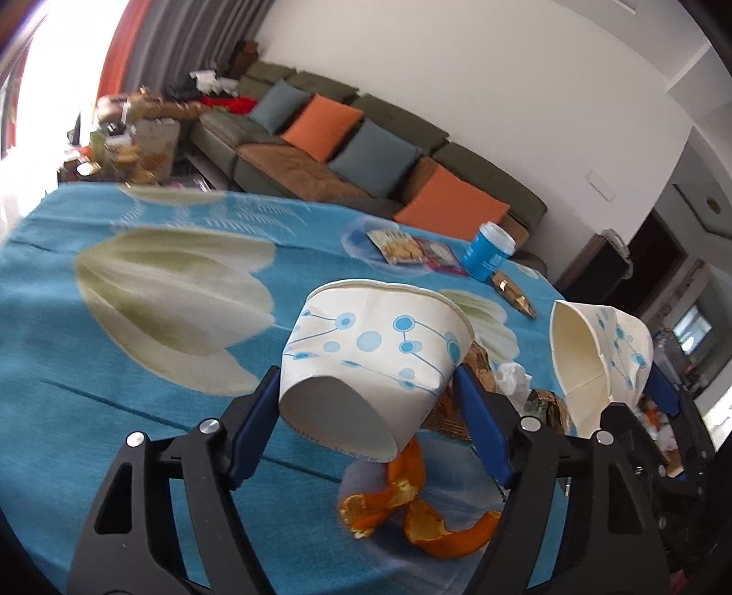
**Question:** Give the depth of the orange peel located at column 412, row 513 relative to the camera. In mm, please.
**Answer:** I'd say 95 millimetres.

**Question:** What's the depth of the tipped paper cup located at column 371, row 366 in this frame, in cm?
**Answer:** 9.2 centimetres from the camera.

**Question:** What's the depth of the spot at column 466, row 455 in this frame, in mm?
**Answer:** 147 millimetres or so.

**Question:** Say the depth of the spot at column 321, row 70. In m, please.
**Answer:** Roughly 1.817 metres.

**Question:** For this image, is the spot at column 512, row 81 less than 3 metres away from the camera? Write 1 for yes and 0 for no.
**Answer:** 1

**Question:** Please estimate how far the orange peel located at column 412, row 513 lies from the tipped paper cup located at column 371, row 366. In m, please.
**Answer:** Somewhere around 0.074 metres.

